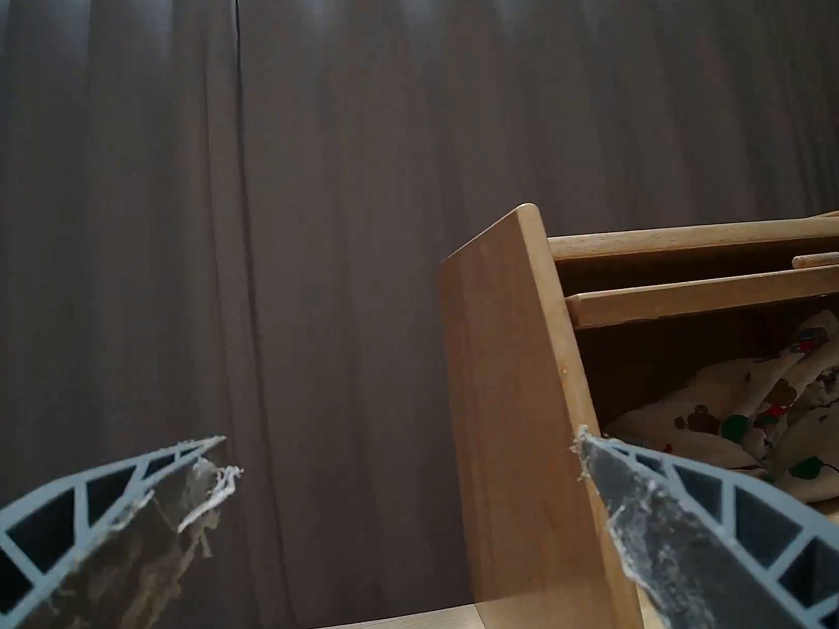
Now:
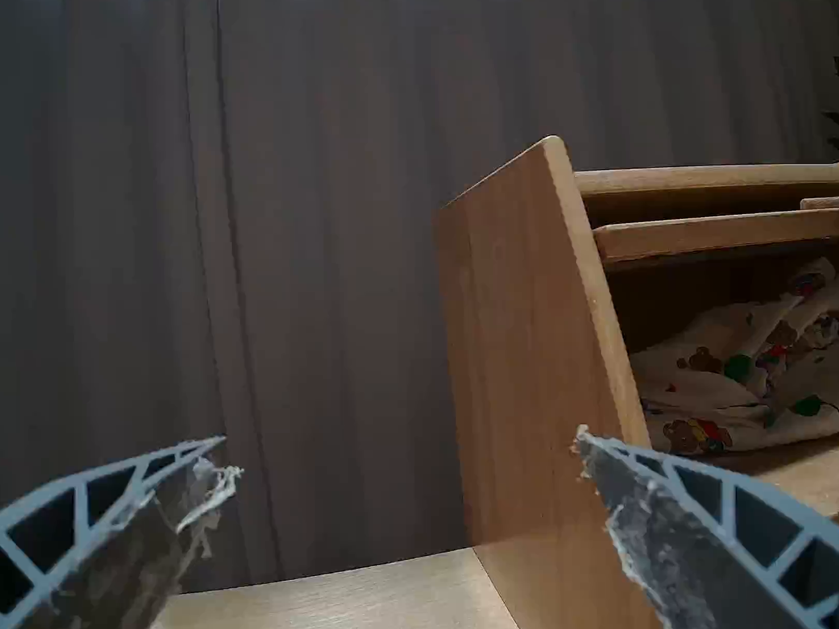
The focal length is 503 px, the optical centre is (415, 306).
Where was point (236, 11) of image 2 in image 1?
[255, 65]
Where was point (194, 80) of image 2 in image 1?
[214, 131]
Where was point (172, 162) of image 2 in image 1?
[192, 210]
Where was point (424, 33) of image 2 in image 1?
[437, 84]
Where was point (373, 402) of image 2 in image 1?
[385, 448]
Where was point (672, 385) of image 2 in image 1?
[669, 444]
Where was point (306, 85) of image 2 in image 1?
[322, 136]
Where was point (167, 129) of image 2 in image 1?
[188, 178]
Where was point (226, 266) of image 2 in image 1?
[242, 311]
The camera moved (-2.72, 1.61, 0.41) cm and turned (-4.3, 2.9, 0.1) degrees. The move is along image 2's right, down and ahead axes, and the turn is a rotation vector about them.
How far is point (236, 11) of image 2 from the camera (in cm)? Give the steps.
Match in image 1: (255, 65)
Lens distortion: too large to triangulate
Estimated depth ~ 103.3 cm
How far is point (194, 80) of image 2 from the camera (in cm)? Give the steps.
Match in image 1: (214, 131)
Lens distortion: too large to triangulate
Estimated depth ~ 100.8 cm
